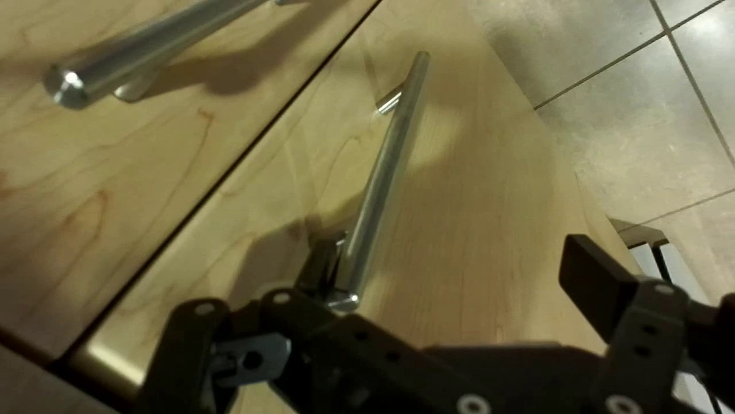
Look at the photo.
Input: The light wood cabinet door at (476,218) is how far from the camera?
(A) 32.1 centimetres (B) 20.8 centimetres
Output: A
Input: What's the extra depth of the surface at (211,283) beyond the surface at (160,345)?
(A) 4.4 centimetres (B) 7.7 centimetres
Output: A
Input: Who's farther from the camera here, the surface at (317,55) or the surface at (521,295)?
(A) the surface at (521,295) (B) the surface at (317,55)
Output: A
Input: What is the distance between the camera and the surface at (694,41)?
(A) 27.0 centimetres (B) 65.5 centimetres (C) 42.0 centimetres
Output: B
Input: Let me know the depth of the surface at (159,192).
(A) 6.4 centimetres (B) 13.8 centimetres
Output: B
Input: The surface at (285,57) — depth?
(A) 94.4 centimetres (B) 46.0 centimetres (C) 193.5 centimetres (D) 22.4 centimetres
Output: D
